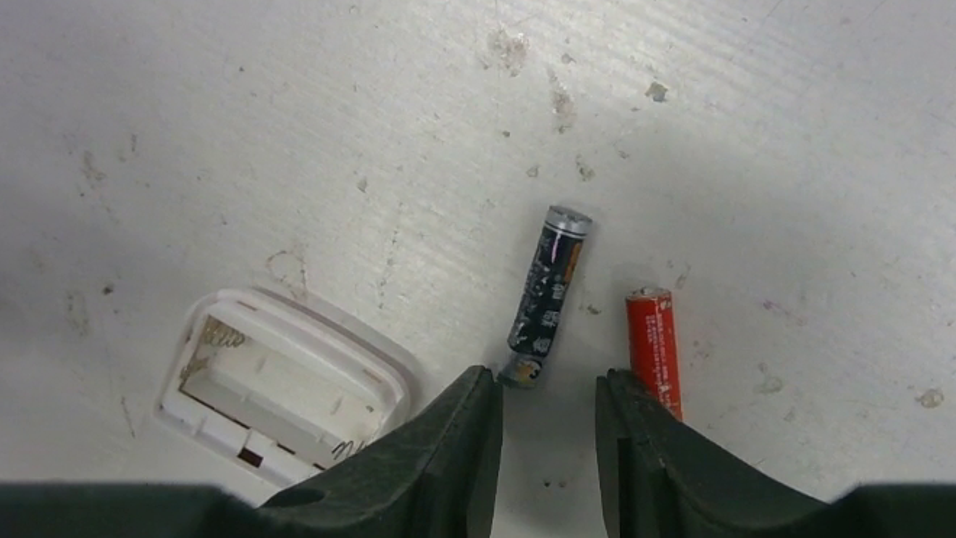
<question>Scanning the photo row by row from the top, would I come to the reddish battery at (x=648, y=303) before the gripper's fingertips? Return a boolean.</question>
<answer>True.</answer>
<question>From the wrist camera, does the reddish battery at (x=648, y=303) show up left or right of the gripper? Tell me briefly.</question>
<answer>Easy: right.</answer>
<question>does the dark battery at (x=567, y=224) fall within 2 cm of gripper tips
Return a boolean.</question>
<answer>false</answer>
